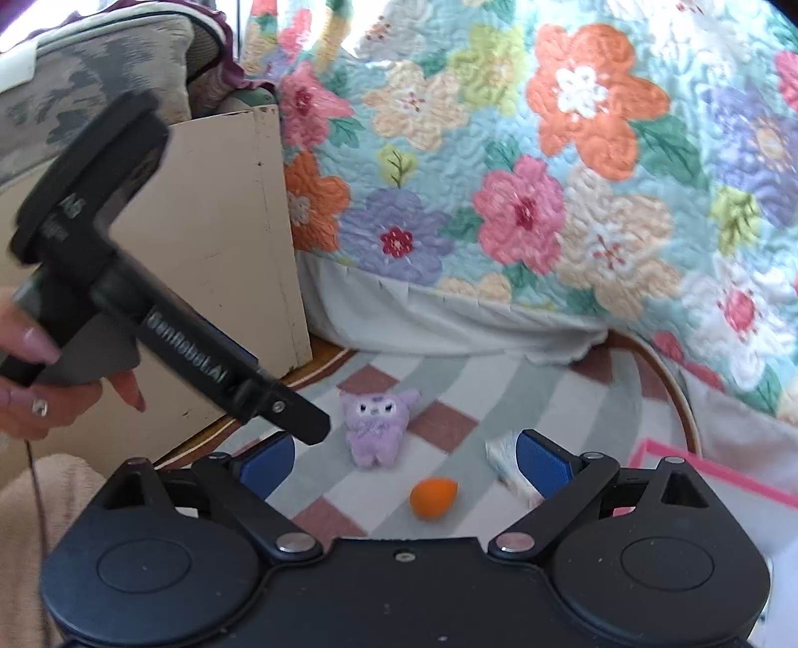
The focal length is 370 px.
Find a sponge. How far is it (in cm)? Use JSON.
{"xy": [433, 499], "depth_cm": 34.5}
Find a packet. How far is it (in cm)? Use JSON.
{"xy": [504, 461], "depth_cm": 38.8}
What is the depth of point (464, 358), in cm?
54.4
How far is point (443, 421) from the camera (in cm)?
47.1
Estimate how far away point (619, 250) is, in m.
0.324
